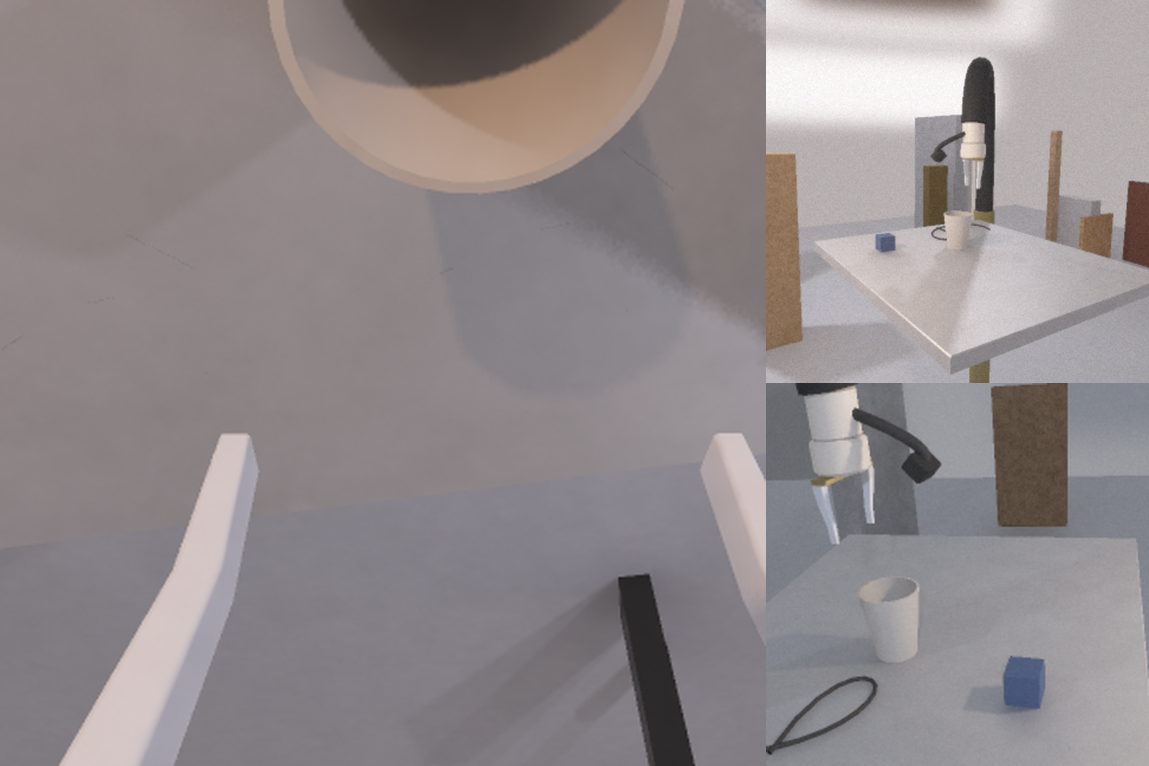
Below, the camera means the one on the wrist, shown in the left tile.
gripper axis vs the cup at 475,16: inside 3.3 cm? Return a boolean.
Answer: true
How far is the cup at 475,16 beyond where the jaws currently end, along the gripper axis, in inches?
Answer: 6.0 in in the pointing direction.
